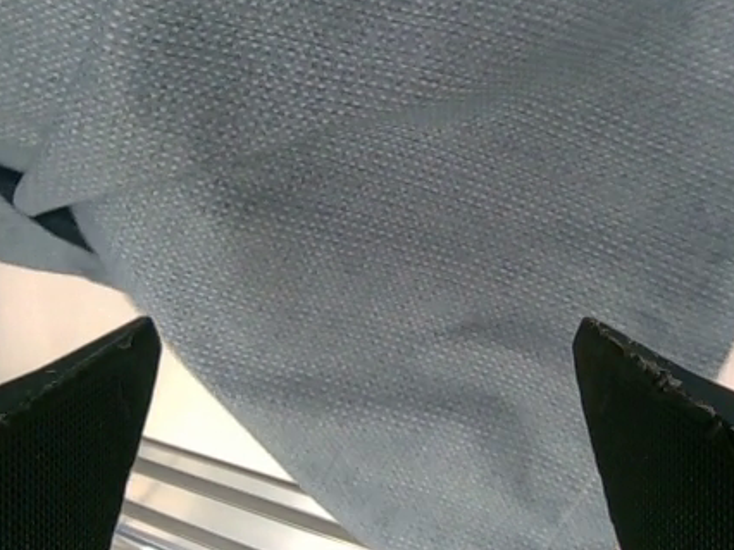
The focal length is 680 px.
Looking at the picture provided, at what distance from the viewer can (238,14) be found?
0.154 metres

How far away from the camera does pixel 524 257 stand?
0.222 m

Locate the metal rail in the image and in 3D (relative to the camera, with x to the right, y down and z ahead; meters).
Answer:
[226,481], at (-0.071, 0.105, 0.349)

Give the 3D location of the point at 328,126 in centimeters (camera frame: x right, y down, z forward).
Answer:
(-1.0, -4.0, 17.9)

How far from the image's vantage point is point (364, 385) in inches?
9.22

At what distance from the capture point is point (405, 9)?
6.60 inches

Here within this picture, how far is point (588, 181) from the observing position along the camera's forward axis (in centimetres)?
21.5

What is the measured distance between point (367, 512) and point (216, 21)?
0.185 meters

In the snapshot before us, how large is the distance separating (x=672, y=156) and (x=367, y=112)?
101 mm

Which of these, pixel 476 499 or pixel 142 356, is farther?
pixel 476 499

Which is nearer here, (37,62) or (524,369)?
(37,62)

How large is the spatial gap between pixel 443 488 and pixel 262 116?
155mm

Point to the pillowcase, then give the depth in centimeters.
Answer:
[397, 76], 17.6 centimeters

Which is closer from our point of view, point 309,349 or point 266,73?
point 266,73

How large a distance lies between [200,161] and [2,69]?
5.5cm

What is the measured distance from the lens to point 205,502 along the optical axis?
361mm

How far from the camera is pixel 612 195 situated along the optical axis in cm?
21.7

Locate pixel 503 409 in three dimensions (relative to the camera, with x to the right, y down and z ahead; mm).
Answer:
(49, 48, 244)

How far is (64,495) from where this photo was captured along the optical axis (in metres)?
0.106
